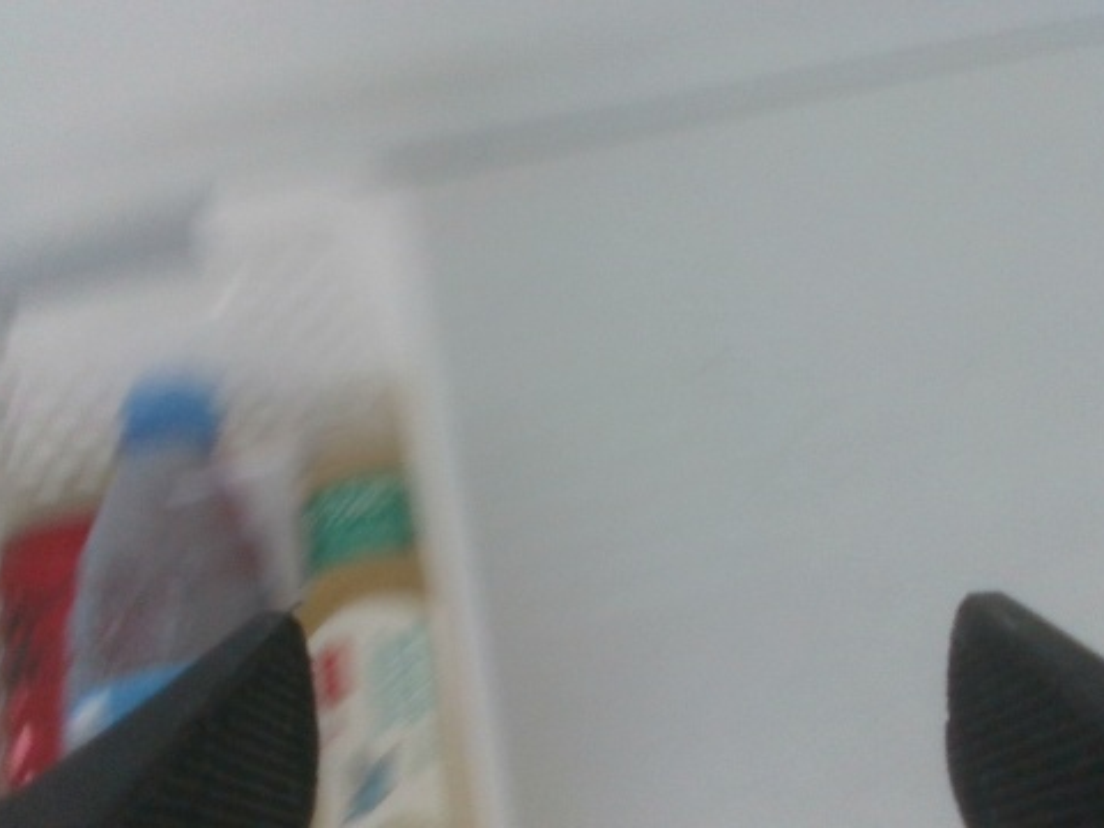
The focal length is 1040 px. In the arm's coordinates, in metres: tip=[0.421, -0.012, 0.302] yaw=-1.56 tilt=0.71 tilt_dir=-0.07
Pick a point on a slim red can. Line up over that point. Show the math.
Slim red can: pixel (40, 633)
Spot straight below the gripper: (571, 756)
Offset right in the image: about -0.193 m
Offset up in the image: about 0.047 m
Image right, in the arm's axes = (cos(yaw), sin(yaw)) = (cos(-1.56), sin(-1.56)) = (0.011, -1.000)
Image up, in the arm's axes = (-sin(yaw), cos(yaw)) = (1.000, 0.011)
Move = offset right * image right + offset up * image up = -0.193 * (0.011, -1.000) + 0.047 * (1.000, 0.011) = (0.045, 0.194) m
Target = tip + move = (0.421, -0.012) + (0.045, 0.194) = (0.466, 0.182) m
Distance to move = sqrt(0.045^2 + 0.194^2) = 0.199 m
Lined up before moving (within 0.02 m)? 0.199 >= 0.02, so no
